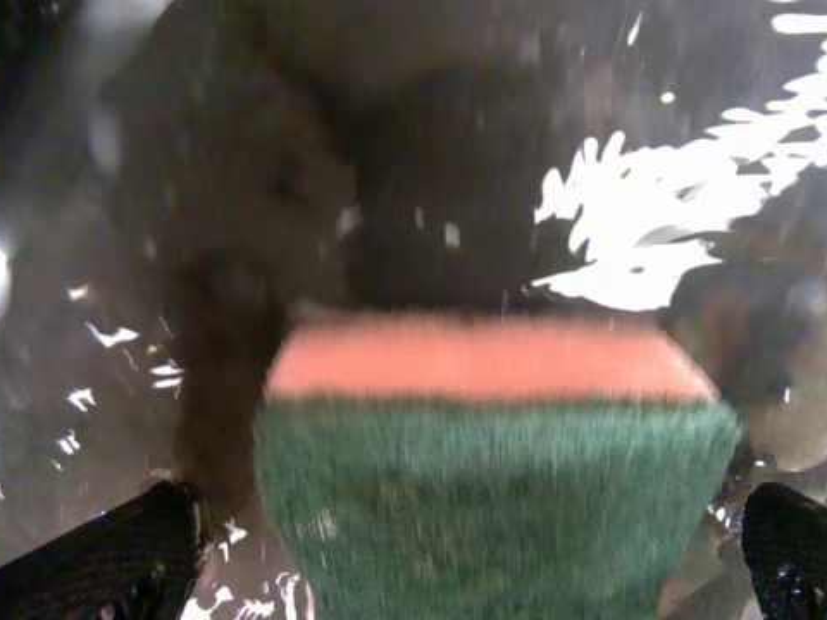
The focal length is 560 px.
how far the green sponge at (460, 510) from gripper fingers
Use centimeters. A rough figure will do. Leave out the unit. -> 2
